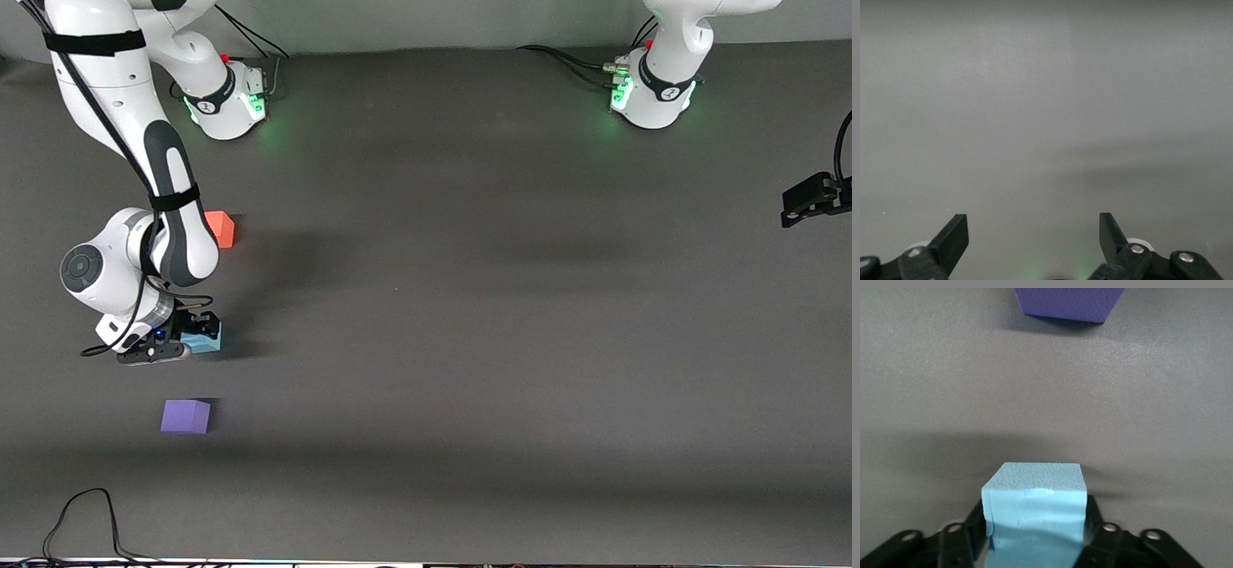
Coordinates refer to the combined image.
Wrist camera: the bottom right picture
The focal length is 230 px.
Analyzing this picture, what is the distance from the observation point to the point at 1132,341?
0.169 metres

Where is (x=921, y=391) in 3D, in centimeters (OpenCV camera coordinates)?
(-9.9, -2.9, 17.6)

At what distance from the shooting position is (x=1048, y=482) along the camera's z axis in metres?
0.130

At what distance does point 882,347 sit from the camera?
17.3 cm

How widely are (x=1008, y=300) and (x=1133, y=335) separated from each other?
98 mm

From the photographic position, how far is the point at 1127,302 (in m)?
0.166

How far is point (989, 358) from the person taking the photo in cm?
17.2

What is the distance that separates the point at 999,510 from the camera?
0.121m

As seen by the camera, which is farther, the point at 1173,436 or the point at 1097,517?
the point at 1173,436

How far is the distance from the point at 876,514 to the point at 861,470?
0.038 m

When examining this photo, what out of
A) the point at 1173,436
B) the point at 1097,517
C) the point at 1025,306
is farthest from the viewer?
the point at 1173,436

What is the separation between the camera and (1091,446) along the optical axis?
0.582 feet

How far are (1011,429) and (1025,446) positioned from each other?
0.68 inches

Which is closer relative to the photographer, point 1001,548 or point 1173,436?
point 1001,548

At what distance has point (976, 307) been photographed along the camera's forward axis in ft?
0.553

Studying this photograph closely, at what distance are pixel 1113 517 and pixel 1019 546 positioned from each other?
0.298 feet

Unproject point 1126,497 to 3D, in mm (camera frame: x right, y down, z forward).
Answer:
(63, 55, 181)
